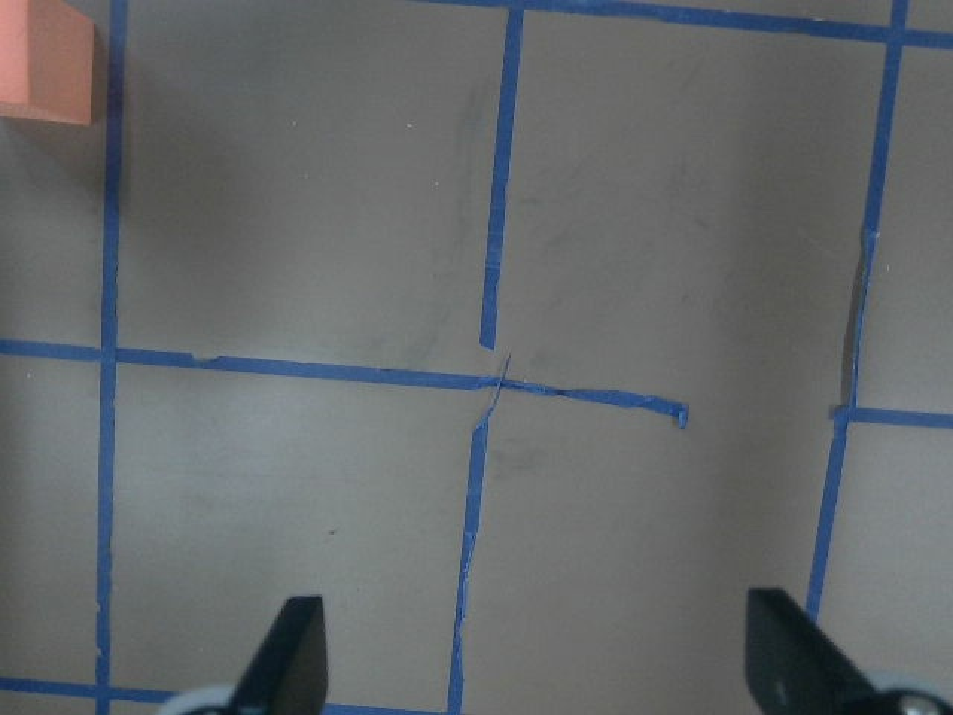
Input: How far left or right of the fingertips is the pinkish-red block at pixel (45,36)? In cm, please.
Output: 25.1 cm to the left
Input: Along the direction of approach, how far does the pinkish-red block at pixel (45,36) lie ahead of the tips? In cm, please.
Output: ~23.6 cm
